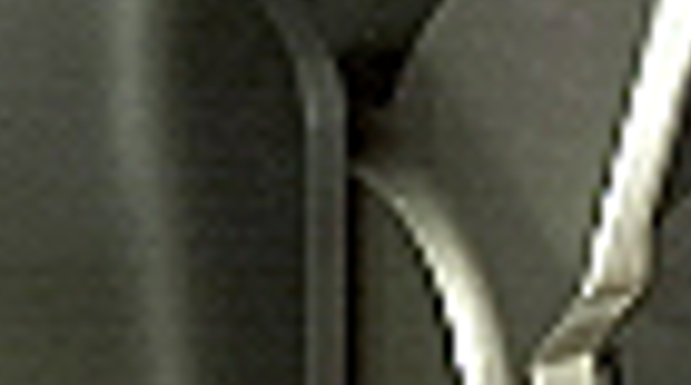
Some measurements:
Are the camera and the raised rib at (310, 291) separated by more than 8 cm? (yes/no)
yes
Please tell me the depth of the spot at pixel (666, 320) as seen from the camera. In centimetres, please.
19.4 cm
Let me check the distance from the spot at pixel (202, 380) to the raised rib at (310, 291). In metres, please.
0.046 m
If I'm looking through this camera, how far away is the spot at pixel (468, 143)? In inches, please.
7.6 in
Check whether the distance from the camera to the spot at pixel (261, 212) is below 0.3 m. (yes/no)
yes
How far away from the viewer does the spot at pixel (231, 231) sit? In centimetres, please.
22.3 cm
